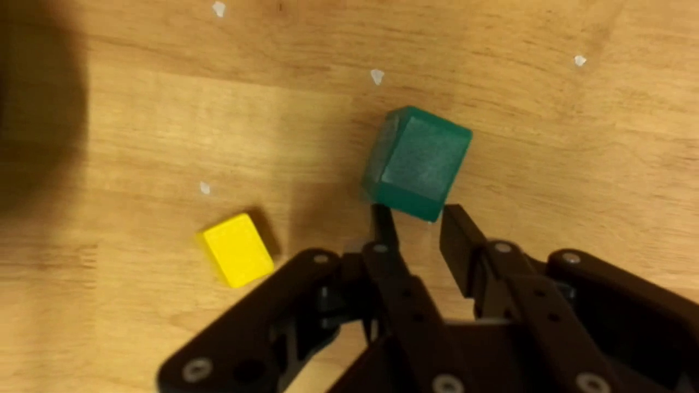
<question>0.01 m wide hole, the yellow block at (237,250) pass or not</question>
<answer>nope</answer>
<question>Checking: how far is the green block at (426,159) from my camera right now?</question>
<answer>0.149 m</answer>
<question>Depth reading at the yellow block at (237,250)?</question>
<answer>0.168 m</answer>
